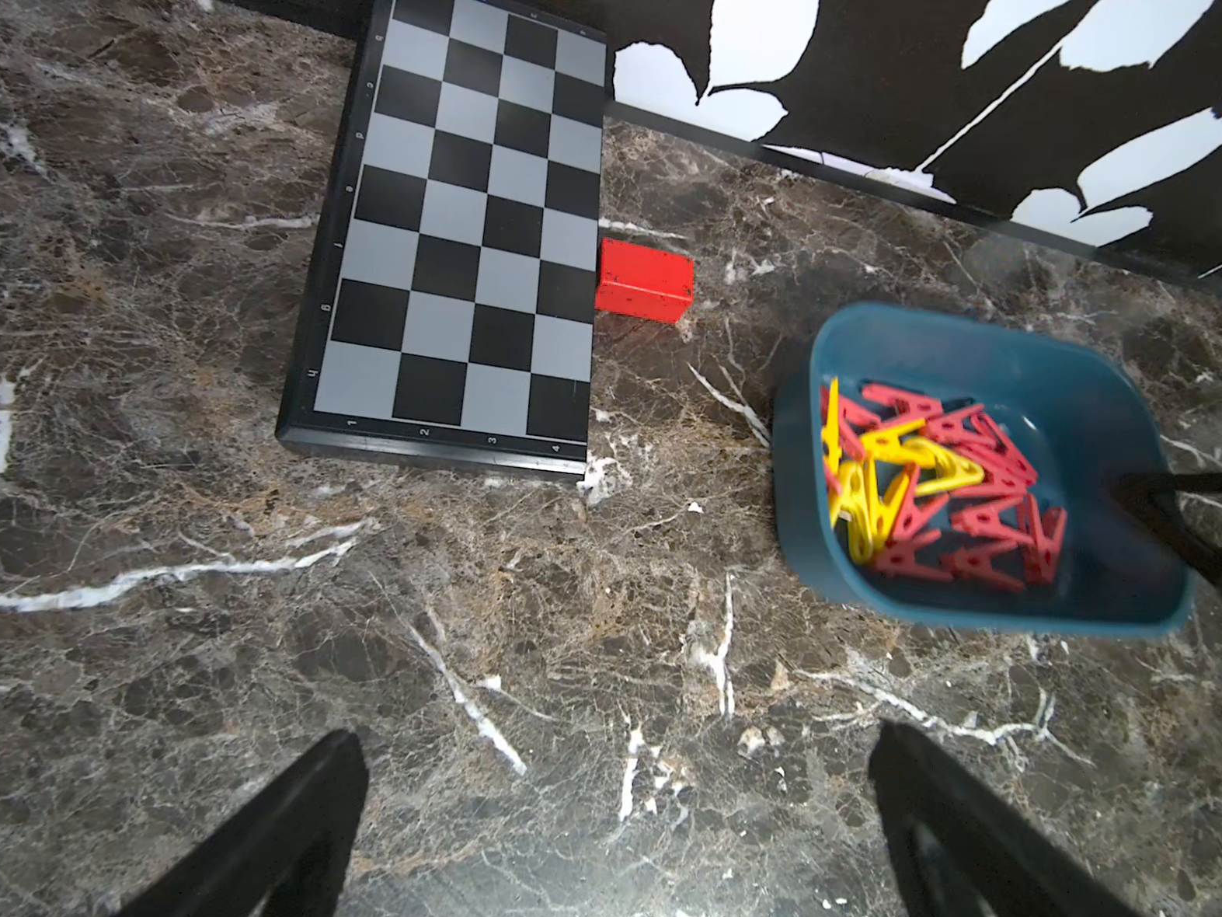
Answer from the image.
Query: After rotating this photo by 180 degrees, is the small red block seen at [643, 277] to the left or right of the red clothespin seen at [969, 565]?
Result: right
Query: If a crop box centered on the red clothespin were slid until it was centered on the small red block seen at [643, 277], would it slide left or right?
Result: left
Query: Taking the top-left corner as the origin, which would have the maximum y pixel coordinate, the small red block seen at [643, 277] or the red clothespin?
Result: the red clothespin
